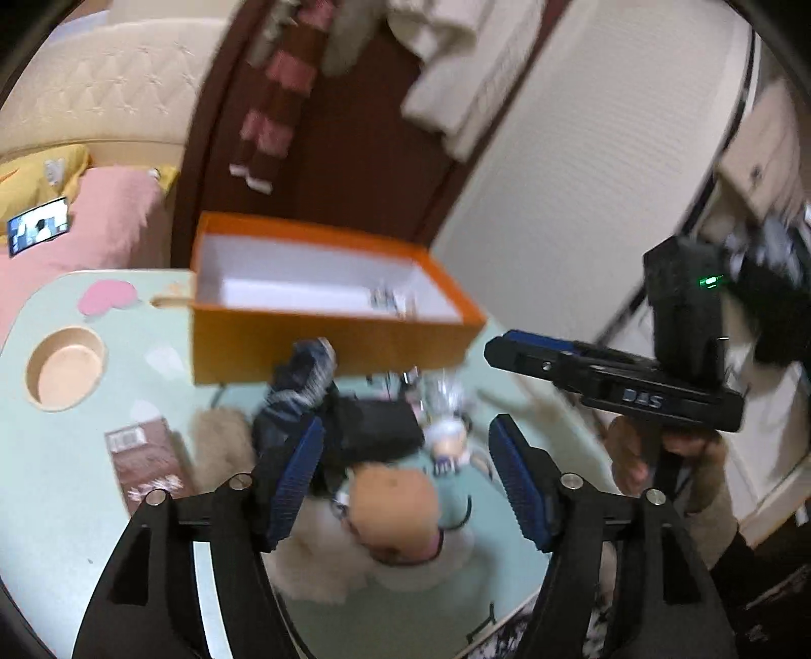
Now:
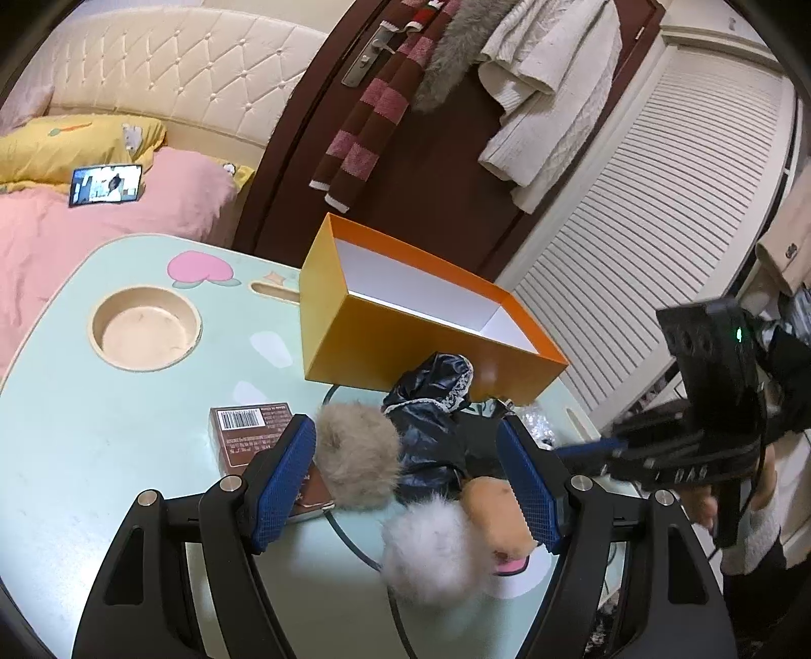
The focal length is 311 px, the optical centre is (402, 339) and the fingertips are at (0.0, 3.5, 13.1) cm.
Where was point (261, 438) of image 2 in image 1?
[144, 455]
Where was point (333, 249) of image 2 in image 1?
[201, 252]
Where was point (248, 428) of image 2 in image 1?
[133, 447]
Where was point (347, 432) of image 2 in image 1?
[198, 441]
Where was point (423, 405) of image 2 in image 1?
[281, 400]
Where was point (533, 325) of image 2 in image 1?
[450, 282]
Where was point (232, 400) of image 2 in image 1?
[129, 419]
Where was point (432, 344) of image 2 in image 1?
[298, 332]
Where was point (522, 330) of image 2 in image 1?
[440, 288]
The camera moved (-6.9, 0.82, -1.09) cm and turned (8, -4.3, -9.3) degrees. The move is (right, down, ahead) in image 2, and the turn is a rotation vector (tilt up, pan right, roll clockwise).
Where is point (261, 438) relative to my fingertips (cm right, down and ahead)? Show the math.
Match in image 1: (144, 455)
Lens distortion: too large to triangulate
Estimated depth ≈ 11.7 cm
Right of the camera ≈ -5.9 cm
Down from the camera ≈ 4.2 cm
Offset = (right, down, depth) − fingertips = (-5.9, 4.2, 11.7) − (0.0, 3.5, 13.1) = (-5.9, 0.7, -1.4) cm
Would closing now pinch that exact spot? no
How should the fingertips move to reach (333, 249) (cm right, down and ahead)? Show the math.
Match in image 1: (201, 252)
Lens distortion: too large to triangulate
Estimated depth ≈ 19.4 cm
Right of the camera ≈ -4.5 cm
Down from the camera ≈ -5.9 cm
Offset = (right, down, depth) − fingertips = (-4.5, -5.9, 19.4) − (0.0, 3.5, 13.1) = (-4.5, -9.4, 6.3) cm
Would closing now pinch that exact spot? no
